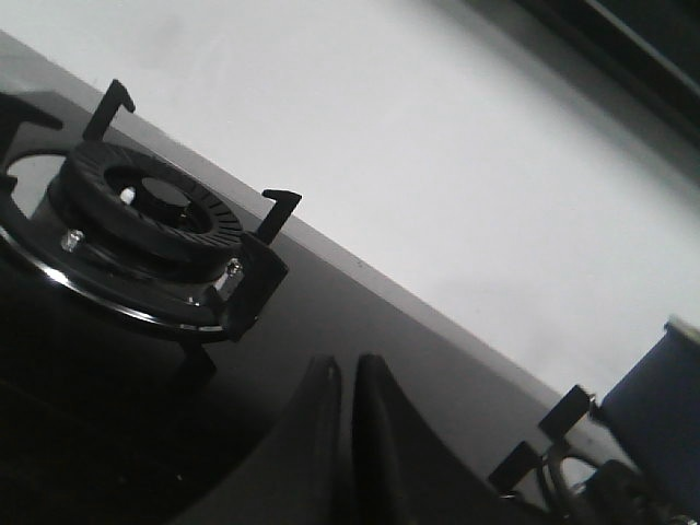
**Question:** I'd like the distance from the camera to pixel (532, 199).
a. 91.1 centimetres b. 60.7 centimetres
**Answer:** b. 60.7 centimetres

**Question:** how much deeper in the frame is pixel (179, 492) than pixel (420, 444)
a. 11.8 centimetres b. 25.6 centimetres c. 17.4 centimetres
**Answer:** a. 11.8 centimetres

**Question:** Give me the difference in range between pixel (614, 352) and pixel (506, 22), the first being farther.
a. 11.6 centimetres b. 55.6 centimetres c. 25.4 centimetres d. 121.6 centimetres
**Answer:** a. 11.6 centimetres

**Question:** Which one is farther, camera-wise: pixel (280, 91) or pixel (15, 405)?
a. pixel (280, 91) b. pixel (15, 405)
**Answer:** a. pixel (280, 91)

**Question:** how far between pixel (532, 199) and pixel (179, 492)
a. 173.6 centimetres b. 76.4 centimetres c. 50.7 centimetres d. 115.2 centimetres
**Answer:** c. 50.7 centimetres

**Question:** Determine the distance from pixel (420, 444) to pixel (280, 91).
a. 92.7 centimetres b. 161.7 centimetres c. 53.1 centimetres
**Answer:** c. 53.1 centimetres

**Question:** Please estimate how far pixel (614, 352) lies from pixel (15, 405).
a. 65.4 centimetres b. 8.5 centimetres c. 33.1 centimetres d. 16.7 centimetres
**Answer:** a. 65.4 centimetres

